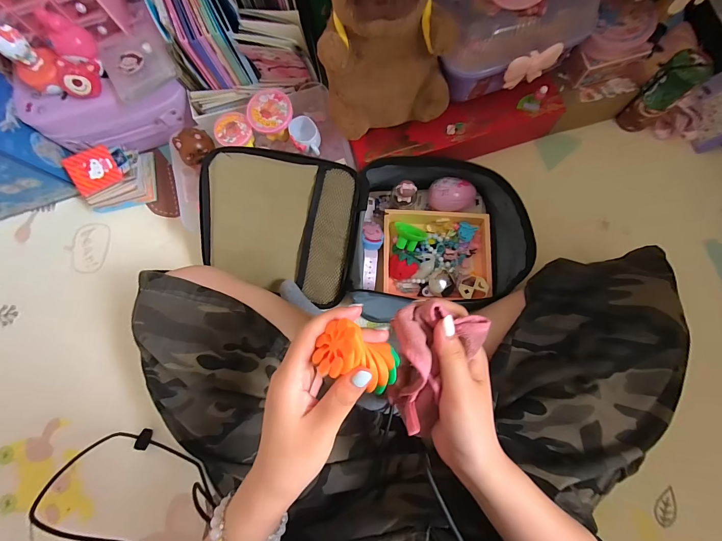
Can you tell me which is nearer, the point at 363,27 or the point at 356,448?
the point at 363,27

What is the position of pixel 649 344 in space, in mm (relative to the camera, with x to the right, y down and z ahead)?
(301, 77, 336)

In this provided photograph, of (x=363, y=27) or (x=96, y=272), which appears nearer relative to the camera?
(x=363, y=27)

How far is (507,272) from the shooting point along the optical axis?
1.615 ft

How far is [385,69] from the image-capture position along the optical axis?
408mm

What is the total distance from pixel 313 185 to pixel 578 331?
0.388m

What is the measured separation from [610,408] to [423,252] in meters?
0.296

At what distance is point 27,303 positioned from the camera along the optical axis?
0.577 m

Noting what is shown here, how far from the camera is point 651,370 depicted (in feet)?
1.116

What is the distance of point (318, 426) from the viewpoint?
214 mm

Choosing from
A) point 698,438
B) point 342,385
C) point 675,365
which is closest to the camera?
point 342,385

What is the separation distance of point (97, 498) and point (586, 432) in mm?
696

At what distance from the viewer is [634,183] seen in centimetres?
53.6

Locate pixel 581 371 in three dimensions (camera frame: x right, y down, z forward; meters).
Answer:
(0.234, 0.107, 0.342)

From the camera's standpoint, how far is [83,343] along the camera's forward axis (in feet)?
1.846

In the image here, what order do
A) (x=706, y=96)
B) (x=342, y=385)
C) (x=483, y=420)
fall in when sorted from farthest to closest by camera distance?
(x=706, y=96)
(x=483, y=420)
(x=342, y=385)

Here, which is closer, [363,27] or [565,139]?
[363,27]

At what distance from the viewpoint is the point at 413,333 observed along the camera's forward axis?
0.240 meters

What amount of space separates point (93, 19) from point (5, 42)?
4.42 inches

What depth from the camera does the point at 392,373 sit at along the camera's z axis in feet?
0.749

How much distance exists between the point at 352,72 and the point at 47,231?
61.4 cm

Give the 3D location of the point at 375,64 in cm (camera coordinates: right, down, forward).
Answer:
(1.8, -25.6, 40.1)

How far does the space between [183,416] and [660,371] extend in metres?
0.510
